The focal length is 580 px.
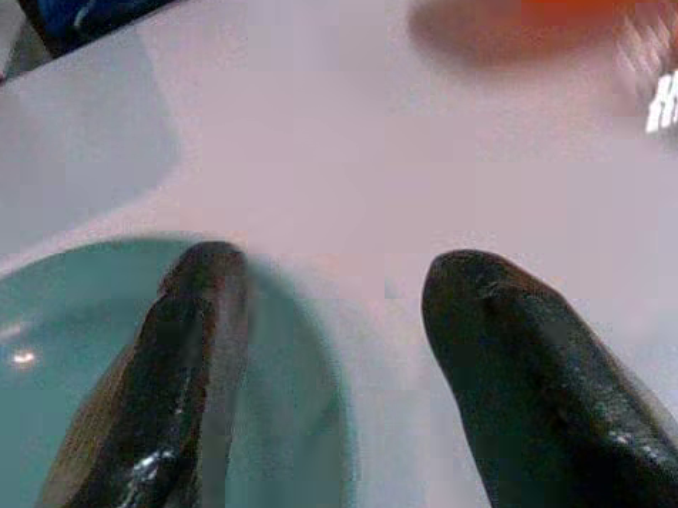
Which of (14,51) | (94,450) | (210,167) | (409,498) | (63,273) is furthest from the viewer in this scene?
(14,51)

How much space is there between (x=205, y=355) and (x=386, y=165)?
0.197 meters

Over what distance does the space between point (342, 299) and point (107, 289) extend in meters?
0.089

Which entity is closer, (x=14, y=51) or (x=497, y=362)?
(x=497, y=362)

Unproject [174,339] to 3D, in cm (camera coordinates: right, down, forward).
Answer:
(-2.0, 1.0, 6.9)

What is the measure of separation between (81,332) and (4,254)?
10.7 centimetres

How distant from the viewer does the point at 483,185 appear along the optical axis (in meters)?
0.231

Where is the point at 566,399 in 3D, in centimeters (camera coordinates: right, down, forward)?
(2.4, 1.6, 6.5)

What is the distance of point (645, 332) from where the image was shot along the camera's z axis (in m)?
0.171

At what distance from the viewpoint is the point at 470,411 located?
3.43 inches

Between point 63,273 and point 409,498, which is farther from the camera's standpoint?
point 63,273

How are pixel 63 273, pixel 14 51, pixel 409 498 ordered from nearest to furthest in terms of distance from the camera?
1. pixel 409 498
2. pixel 63 273
3. pixel 14 51

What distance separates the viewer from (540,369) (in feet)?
0.227

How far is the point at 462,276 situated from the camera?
87mm

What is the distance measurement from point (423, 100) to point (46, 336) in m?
0.201

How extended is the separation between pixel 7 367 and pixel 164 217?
0.095 meters

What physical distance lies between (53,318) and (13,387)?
0.028 meters

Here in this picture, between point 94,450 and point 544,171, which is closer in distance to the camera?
point 94,450

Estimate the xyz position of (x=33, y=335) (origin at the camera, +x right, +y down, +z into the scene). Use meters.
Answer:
(-0.116, 0.031, 0.212)

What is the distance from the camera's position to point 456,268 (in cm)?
9.0

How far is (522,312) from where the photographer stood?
0.075 meters

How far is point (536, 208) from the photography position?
0.215 metres

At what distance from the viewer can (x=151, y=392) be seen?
0.063 metres
